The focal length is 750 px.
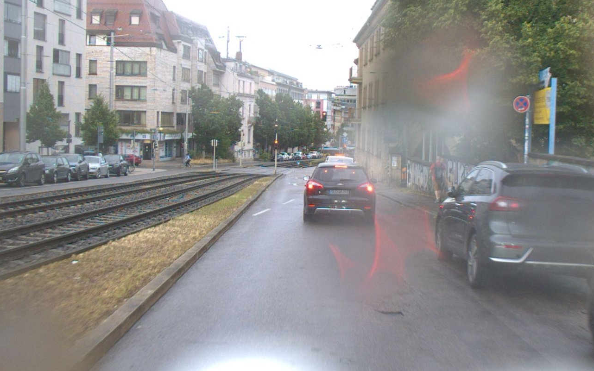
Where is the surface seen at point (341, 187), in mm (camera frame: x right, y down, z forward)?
(1064, 51, 17621)

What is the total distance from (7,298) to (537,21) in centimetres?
2402

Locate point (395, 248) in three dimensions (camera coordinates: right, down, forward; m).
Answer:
(1.76, 1.07, 13.33)

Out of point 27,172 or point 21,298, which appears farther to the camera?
point 27,172

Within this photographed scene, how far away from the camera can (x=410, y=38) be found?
83.0 feet

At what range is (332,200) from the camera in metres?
17.6

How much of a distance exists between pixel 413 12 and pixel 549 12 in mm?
5125

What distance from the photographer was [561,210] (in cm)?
864

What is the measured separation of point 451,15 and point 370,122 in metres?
40.9

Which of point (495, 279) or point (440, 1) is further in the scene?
point (440, 1)

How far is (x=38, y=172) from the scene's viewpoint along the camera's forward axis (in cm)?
3765

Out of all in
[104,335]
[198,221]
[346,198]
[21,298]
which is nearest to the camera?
[104,335]

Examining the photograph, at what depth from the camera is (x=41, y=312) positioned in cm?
669

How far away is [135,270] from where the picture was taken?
9219 millimetres

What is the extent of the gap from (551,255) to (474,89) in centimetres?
1789

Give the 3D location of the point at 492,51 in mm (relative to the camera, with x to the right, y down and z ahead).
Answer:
(5937, -3894, 22292)

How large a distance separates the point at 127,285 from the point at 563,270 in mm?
4987

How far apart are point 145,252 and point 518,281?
5.13 m

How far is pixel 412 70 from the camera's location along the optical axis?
2443cm

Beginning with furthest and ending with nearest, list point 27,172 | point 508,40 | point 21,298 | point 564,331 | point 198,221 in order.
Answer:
1. point 27,172
2. point 508,40
3. point 198,221
4. point 564,331
5. point 21,298

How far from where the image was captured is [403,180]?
4805 centimetres

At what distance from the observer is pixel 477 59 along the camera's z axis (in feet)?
73.4

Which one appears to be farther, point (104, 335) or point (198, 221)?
point (198, 221)
